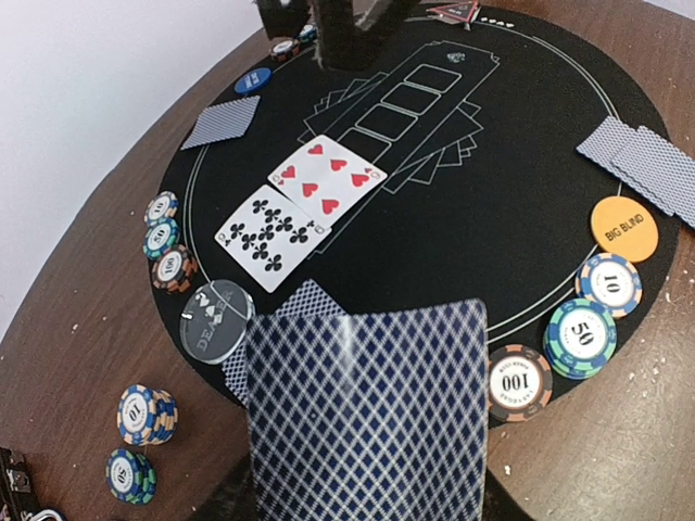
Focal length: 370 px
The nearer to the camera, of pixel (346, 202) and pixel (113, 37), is pixel (346, 202).
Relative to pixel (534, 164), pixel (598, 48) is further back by 41 mm.
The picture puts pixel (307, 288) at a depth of 233 mm.
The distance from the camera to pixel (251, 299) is 244 mm.
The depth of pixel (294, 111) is 331 mm.
